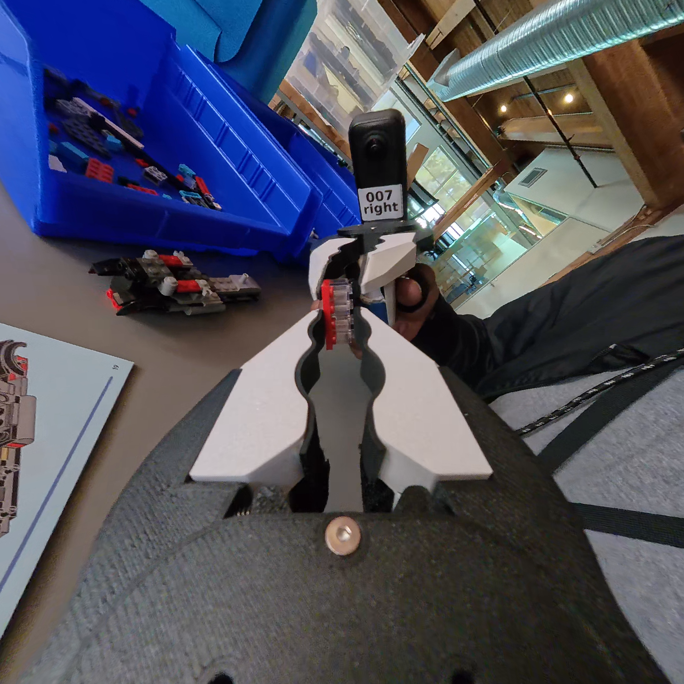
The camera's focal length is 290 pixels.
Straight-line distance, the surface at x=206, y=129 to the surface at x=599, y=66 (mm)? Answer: 4174 millimetres.
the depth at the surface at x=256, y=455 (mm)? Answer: 68 millimetres.
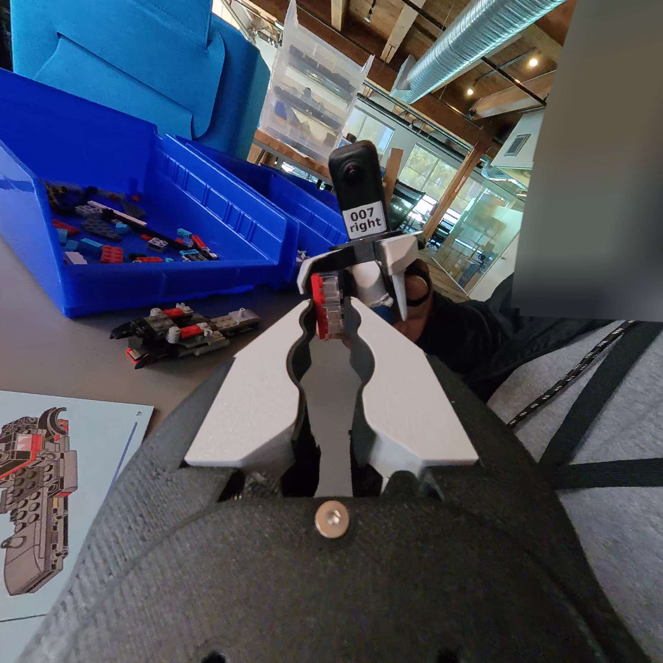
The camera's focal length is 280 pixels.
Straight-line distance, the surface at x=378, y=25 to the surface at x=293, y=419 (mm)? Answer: 7195 millimetres.
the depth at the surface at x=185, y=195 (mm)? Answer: 389 millimetres.
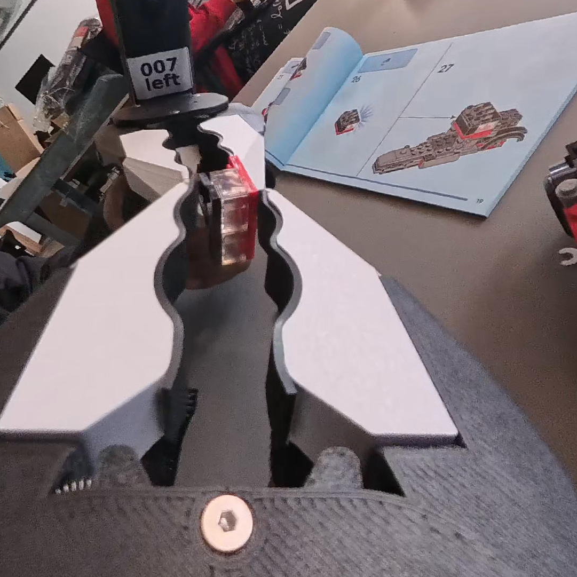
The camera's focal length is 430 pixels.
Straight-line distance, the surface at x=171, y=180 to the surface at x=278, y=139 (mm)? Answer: 213 millimetres.
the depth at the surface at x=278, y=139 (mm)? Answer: 357 millimetres.
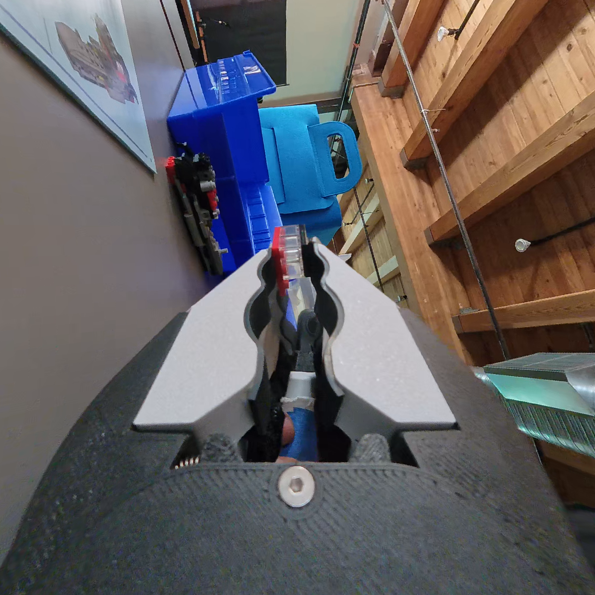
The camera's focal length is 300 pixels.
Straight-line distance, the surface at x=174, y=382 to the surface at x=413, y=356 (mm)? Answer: 61 millimetres.
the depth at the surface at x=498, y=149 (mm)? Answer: 3006 millimetres.
